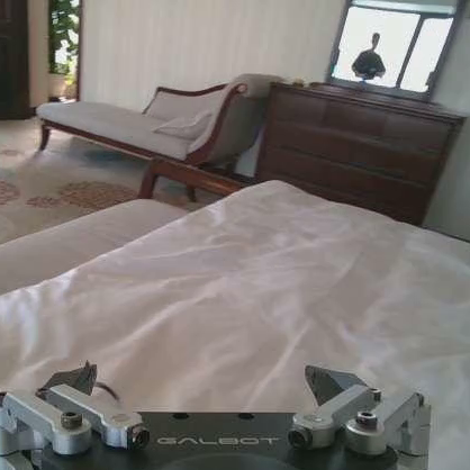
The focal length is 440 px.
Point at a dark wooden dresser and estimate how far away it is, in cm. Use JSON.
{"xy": [352, 146], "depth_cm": 277.6}
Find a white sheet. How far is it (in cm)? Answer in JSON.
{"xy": [205, 315], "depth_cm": 77.5}
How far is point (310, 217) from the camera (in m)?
1.320
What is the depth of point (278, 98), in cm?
293.3
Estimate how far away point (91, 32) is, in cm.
410.6
